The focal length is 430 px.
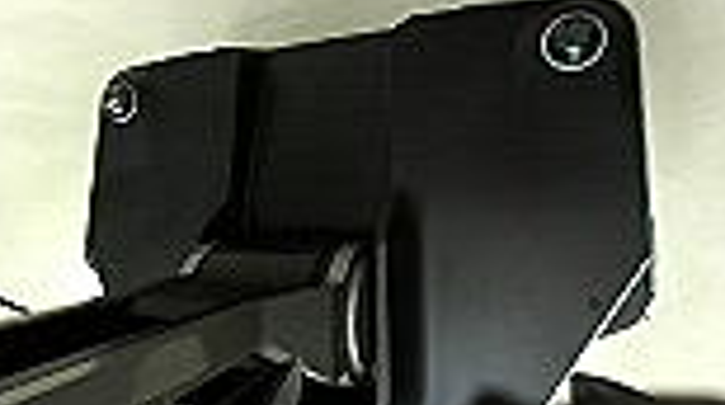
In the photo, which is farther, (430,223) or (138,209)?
(138,209)

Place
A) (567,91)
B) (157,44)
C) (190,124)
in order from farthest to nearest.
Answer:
1. (157,44)
2. (190,124)
3. (567,91)

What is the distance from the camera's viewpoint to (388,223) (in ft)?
1.308

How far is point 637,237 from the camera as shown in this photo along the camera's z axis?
14.04 inches

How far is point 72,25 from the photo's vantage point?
96.6cm

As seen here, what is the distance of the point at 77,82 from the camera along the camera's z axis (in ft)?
3.149

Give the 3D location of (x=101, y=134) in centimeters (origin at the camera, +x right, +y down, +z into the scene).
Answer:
(-34.8, -9.1, 57.2)

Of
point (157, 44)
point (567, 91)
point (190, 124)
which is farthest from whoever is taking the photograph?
point (157, 44)

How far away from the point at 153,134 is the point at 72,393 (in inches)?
17.01

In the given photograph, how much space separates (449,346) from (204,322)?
22.8 centimetres

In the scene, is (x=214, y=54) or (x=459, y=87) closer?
(x=459, y=87)

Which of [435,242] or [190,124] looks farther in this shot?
[190,124]

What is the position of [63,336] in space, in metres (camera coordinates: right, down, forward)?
(-0.166, 0.075, 0.241)

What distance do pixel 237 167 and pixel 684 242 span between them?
598 millimetres

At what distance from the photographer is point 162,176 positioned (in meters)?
0.529

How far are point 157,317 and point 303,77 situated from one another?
0.349m

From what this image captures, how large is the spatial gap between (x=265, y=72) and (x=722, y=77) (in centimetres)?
60.8

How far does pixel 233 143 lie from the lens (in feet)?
1.633

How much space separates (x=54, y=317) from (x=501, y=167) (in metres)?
0.349

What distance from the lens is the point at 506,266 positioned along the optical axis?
38.1 cm

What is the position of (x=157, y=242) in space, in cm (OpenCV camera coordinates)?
(-24.7, 4.8, 52.0)

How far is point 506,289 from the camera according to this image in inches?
14.89

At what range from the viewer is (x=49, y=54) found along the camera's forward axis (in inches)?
38.93
